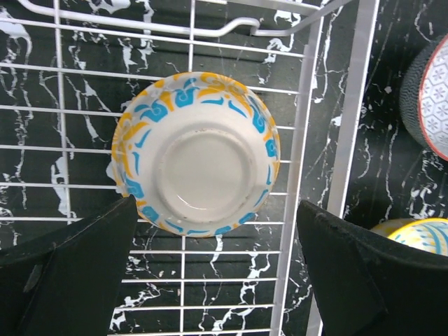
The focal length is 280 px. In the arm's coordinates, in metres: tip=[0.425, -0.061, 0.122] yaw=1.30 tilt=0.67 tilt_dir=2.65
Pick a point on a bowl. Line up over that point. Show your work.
Bowl: pixel (197, 141)
Going straight down, the gripper lands at: (213, 200)
Gap right in the image ≈ -0.009 m
Gap up in the image ≈ 0.034 m
Image right, in the arm's axes = (cos(yaw), sin(yaw)) = (cos(1.30), sin(1.30)) = (0.267, 0.964)
Image up, in the arm's axes = (-sin(yaw), cos(yaw)) = (-0.964, 0.267)
Move = gap right × image right + gap up × image up = -0.009 × (0.267, 0.964) + 0.034 × (-0.964, 0.267) = (-0.035, 0.000) m
Target = tip + move = (0.425, -0.061) + (-0.035, 0.000) = (0.390, -0.061) m
Distance to move = √((-0.035)² + 0.000²) = 0.035 m
Lined up already (within 0.02 m)? 0.035 ≥ 0.02, so no
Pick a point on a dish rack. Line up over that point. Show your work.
Dish rack: pixel (58, 20)
Going straight down, the gripper lands at: (213, 200)
Gap right in the image ≈ -0.105 m
Gap up in the image ≈ 0.116 m
Image right, in the arm's axes = (cos(yaw), sin(yaw)) = (cos(1.30), sin(1.30)) = (0.267, 0.964)
Image up, in the arm's axes = (-sin(yaw), cos(yaw)) = (-0.964, 0.267)
Move = gap right × image right + gap up × image up = -0.105 × (0.267, 0.964) + 0.116 × (-0.964, 0.267) = (-0.140, -0.070) m
Target = tip + move = (0.425, -0.061) + (-0.140, -0.070) = (0.285, -0.131) m
Distance to move = √((-0.140)² + (-0.070)²) = 0.157 m
Lined up already (within 0.02 m)? 0.157 ≥ 0.02, so no
